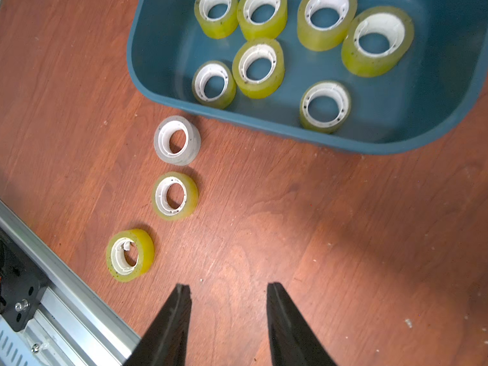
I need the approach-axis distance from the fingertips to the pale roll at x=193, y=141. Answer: 5.8 inches
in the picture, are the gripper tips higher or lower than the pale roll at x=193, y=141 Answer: lower
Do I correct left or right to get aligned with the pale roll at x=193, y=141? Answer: left
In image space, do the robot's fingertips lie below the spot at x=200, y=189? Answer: yes
